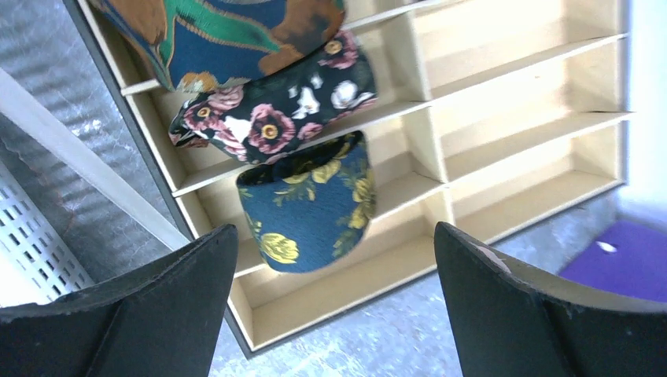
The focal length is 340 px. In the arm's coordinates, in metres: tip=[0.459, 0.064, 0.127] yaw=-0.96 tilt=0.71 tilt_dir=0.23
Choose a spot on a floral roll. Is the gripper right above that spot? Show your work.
Floral roll: pixel (258, 118)
Where the gripper would land: (316, 211)
Error right in the picture ~ -0.027 m
Error up in the picture ~ 0.048 m
Picture right, in the arm's axes = (cos(yaw), sin(yaw)) = (cos(-0.96), sin(-0.96)) = (0.574, -0.819)
Picture up, in the arm's axes = (-sin(yaw), cos(yaw)) = (0.819, 0.574)
Move = error right * picture right + error up * picture up = -0.027 * (0.574, -0.819) + 0.048 * (0.819, 0.574) = (0.024, 0.050) m
Goal = tip + move = (0.459, 0.064) + (0.024, 0.050) = (0.483, 0.114) m
Distance to move = sqrt(0.024**2 + 0.050**2) = 0.055 m
Lined up (within 0.02 m)? 0.055 >= 0.02, so no
